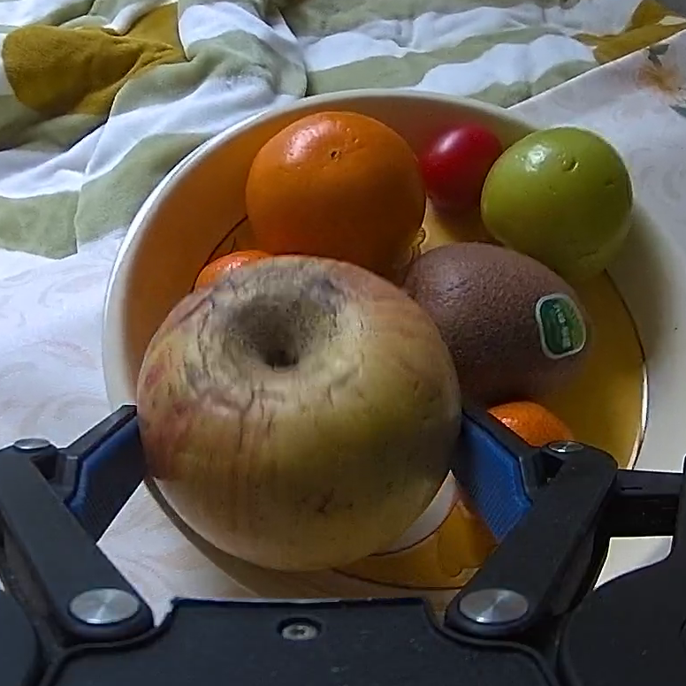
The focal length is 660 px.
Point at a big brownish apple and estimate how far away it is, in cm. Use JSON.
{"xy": [297, 392], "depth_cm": 11.9}
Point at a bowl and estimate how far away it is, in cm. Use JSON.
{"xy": [651, 389], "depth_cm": 20.2}
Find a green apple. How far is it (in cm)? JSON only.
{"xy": [557, 197], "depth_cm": 20.0}
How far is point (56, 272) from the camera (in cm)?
24.7
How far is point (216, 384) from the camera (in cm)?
12.2
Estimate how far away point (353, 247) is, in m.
0.200
